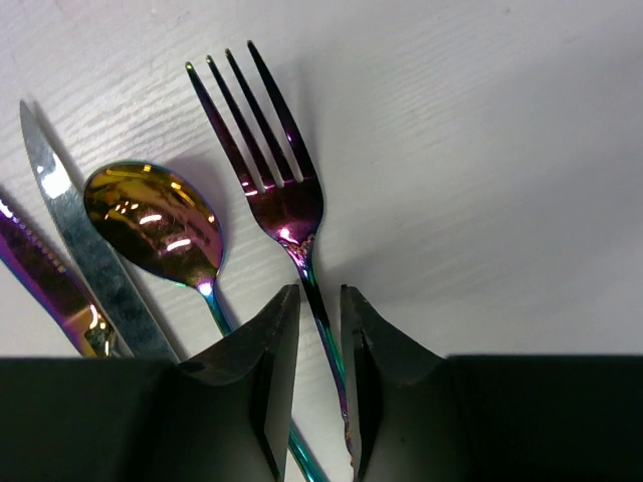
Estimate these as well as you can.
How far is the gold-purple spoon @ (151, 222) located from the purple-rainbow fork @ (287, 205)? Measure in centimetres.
Around 4.5 centimetres.

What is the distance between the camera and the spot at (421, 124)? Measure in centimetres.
The spot at (421, 124) sits about 13.1 centimetres away.

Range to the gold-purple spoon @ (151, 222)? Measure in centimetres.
Estimated at 12.5 centimetres.

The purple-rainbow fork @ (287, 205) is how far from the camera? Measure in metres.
0.137 metres.

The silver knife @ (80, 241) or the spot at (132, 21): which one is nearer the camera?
I'd say the spot at (132, 21).

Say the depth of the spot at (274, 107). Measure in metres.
Close to 0.127 metres.

